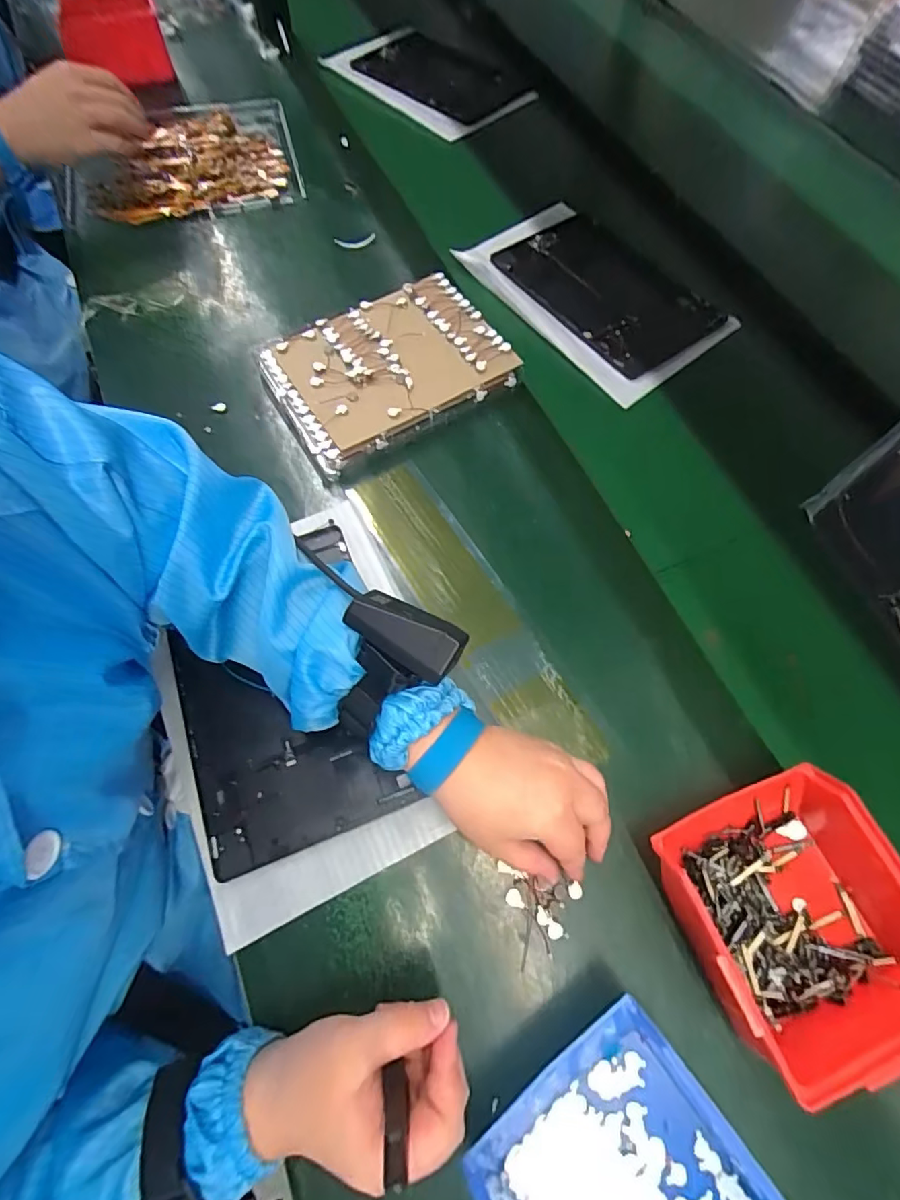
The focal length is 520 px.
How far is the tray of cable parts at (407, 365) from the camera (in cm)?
52.2
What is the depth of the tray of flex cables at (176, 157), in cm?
67.3
